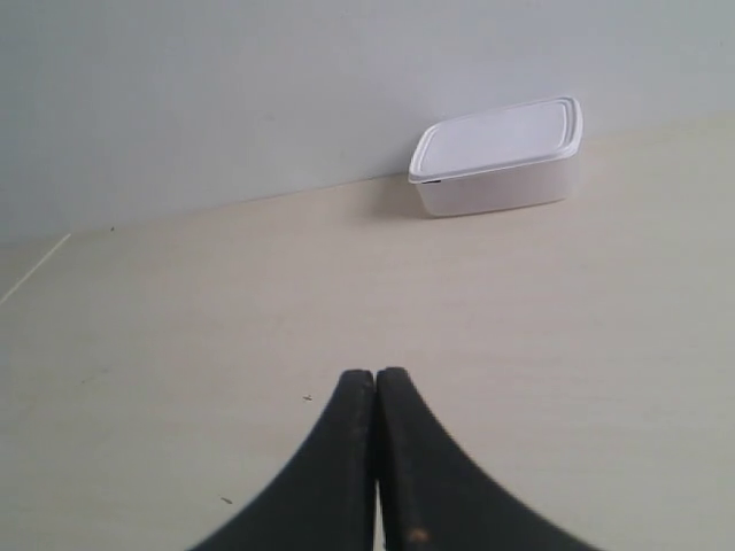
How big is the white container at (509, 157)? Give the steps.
True size ≈ 18.1 cm
Edges: (409, 174), (578, 146)
Size in the image = √((578 − 409)² + (174 − 146)²) = 171 px
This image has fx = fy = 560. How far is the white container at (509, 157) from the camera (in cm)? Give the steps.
Distance from the camera = focal length × true size / size in the image = 560 × 18.1 / 171 = 59.3 cm
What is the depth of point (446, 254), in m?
0.61
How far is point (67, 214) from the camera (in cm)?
105.6
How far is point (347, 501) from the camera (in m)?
0.07
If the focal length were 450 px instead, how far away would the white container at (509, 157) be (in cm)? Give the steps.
Distance from the camera = focal length × true size / size in the image = 450 × 18.1 / 171 = 47.6 cm
